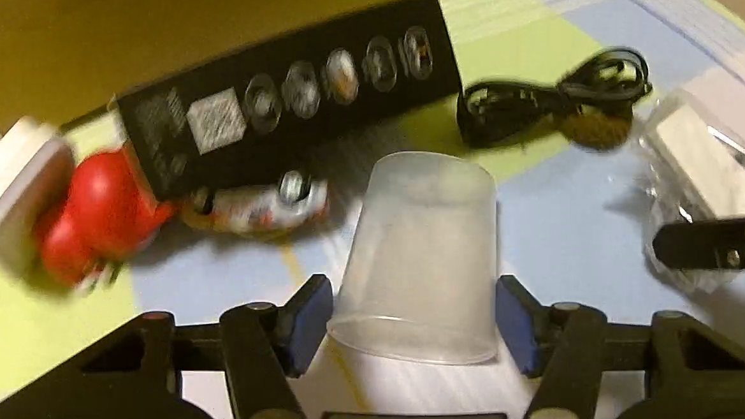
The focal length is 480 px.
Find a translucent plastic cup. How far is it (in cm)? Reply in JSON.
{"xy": [419, 279], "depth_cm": 13.7}
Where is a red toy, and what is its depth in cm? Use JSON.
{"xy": [108, 218], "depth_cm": 15.4}
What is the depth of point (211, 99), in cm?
14.7
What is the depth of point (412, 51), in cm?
16.9
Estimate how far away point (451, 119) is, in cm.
23.3
